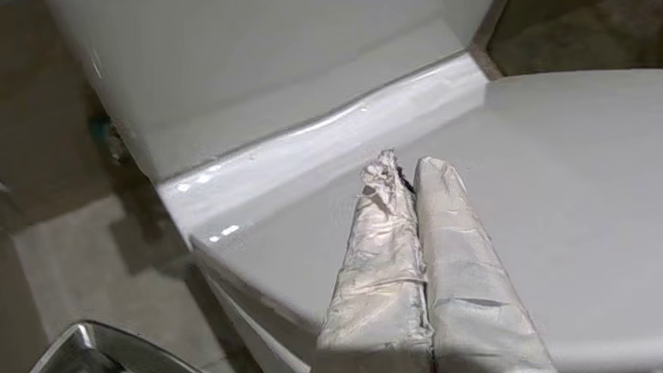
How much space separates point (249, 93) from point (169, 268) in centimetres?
59.5

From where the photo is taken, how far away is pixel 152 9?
1.251 ft

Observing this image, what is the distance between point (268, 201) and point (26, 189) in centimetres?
52.3

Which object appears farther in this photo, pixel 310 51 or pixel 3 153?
pixel 3 153

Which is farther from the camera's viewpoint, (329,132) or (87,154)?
(87,154)

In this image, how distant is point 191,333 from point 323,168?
513 millimetres

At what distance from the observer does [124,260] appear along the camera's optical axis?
1.023m

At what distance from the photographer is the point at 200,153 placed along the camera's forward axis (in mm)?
570

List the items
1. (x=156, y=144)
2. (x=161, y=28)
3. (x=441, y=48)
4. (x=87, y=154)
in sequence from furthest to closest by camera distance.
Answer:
(x=87, y=154)
(x=441, y=48)
(x=156, y=144)
(x=161, y=28)

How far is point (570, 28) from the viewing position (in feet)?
3.907

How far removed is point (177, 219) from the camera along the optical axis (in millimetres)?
578

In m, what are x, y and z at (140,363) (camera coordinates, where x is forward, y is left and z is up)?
(0.652, 0.227, -0.212)

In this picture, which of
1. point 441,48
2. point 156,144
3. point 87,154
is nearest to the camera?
point 156,144

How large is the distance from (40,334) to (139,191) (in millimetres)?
307

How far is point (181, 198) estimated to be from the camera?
0.592 metres

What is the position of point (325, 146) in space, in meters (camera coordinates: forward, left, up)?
(0.624, 0.006, 0.044)

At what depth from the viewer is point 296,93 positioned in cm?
56.9

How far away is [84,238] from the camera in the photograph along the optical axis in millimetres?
1040

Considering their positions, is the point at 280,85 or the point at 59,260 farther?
the point at 59,260

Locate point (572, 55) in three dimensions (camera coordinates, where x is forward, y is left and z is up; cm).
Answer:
(118.0, -52.4, 28.4)

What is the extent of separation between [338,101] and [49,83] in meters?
0.399

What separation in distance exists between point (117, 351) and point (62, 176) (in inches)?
15.06

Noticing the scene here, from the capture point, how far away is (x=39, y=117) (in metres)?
0.785
